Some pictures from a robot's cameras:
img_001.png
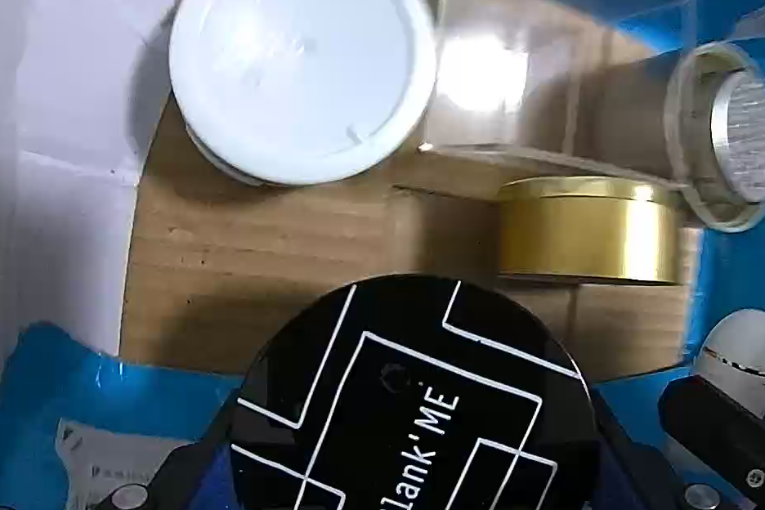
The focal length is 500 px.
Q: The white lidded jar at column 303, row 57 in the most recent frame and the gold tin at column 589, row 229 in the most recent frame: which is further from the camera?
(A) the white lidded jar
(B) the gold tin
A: B
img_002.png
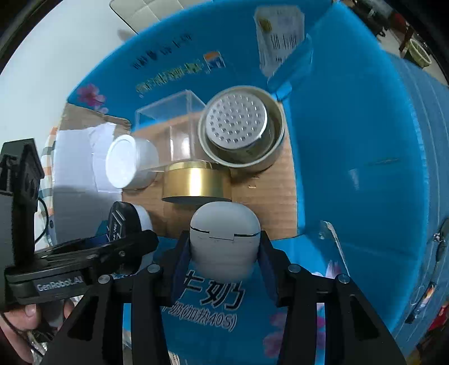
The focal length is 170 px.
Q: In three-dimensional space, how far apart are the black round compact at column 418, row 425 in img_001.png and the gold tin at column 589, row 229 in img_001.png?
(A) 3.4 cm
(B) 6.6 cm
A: B
